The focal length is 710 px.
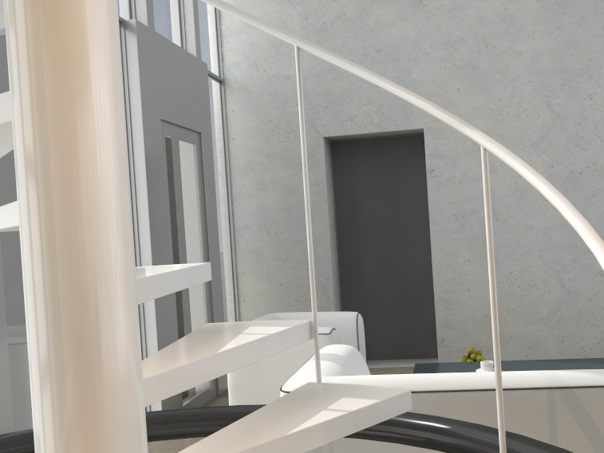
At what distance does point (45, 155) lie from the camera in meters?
1.25

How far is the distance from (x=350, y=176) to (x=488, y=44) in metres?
1.71

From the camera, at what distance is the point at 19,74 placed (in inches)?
49.7

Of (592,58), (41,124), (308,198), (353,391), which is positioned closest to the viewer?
(41,124)

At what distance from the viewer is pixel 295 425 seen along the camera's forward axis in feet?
5.79

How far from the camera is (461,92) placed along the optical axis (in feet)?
20.1

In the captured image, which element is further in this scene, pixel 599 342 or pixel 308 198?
pixel 599 342

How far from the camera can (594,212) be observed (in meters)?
5.91

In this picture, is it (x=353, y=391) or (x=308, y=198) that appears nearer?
(x=353, y=391)

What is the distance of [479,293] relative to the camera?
6117 millimetres

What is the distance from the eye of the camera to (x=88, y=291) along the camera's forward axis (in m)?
1.25

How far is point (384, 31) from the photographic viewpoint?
6.26m

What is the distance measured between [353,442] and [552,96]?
4.34 m

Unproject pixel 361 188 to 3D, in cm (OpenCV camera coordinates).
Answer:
(57, -36, 667)

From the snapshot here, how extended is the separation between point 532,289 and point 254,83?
122 inches

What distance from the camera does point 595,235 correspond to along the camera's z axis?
135 cm

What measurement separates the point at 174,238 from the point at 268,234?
1.56 meters

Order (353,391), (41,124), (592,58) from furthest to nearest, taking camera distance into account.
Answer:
(592,58) > (353,391) > (41,124)

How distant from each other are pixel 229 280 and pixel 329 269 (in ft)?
3.00

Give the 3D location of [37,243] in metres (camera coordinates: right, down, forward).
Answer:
(-0.46, 0.03, 1.25)

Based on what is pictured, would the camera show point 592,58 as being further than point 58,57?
Yes

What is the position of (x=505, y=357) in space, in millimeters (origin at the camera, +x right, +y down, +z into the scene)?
(1768, 1141, 6076)

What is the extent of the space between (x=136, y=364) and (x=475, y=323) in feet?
17.0
